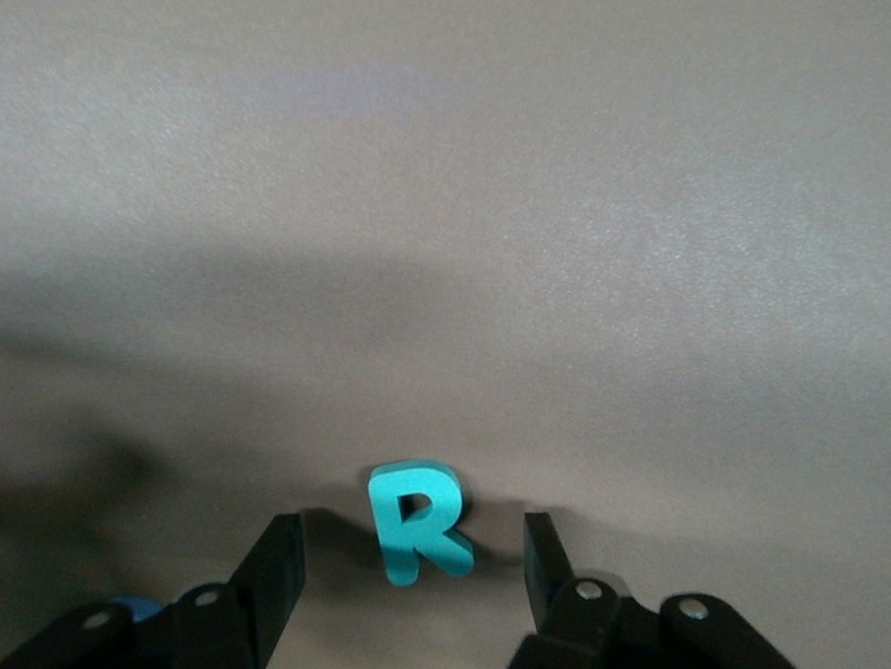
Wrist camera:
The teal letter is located 0.5 inches from the end effector's fingertips.
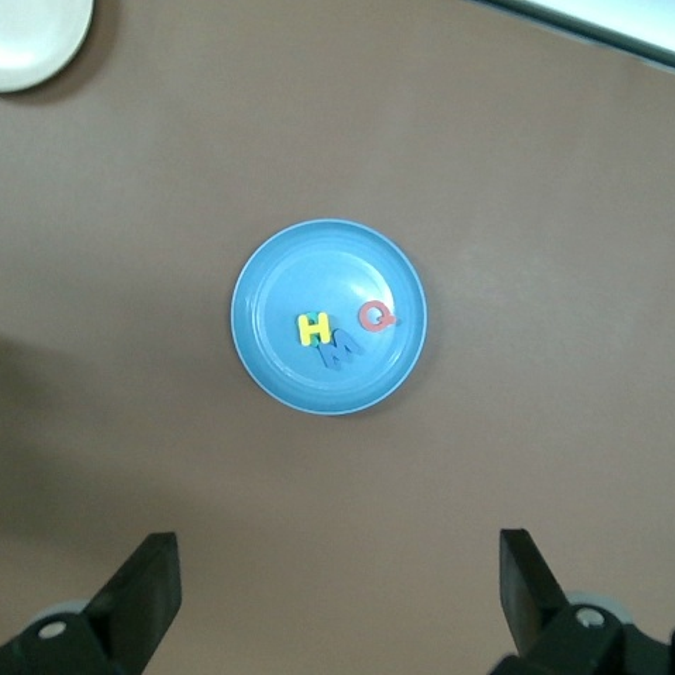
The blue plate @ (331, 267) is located 16.7 inches from the end effector's fingertips.
